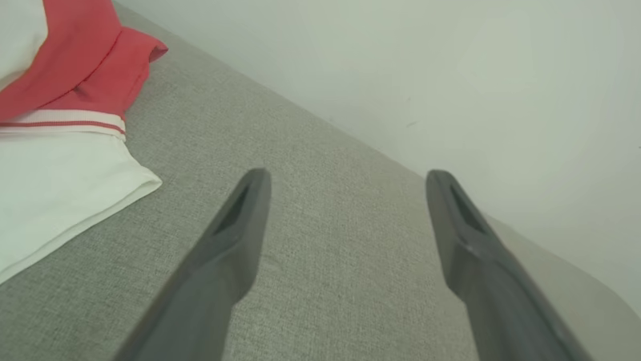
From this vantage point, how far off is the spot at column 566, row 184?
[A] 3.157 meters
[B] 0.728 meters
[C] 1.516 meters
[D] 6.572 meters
[B] 0.728 meters
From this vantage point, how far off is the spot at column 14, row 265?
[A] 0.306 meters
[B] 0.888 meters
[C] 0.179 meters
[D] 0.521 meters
[C] 0.179 meters
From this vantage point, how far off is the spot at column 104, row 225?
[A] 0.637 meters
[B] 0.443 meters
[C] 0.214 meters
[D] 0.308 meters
[C] 0.214 meters
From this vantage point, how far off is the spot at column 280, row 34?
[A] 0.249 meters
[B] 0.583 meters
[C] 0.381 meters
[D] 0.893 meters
[B] 0.583 meters
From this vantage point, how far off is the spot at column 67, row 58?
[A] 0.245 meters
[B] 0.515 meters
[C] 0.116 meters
[A] 0.245 meters
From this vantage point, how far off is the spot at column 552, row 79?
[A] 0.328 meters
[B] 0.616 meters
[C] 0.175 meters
[B] 0.616 meters
